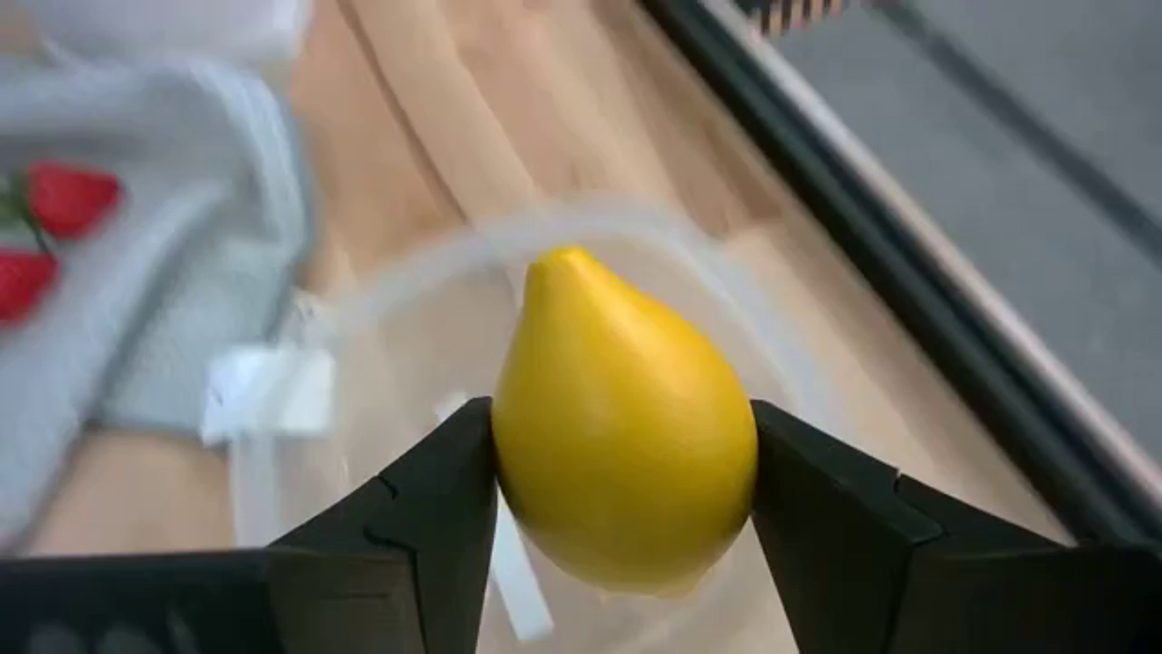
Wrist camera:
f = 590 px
(1) Tell me the distance between the lemon at pixel 623,418 and the cloth at pixel 171,289.
a: 41.2 cm
b: 23.5 cm
Solution: b
(2) 2 cm wide hole, the lemon at pixel 623,418 pass or not
a: Yes
b: No
Solution: b
(3) Could you figure out which of the cloth at pixel 171,289 and the lemon at pixel 623,418 is farther away?
a: the lemon
b: the cloth
Solution: b
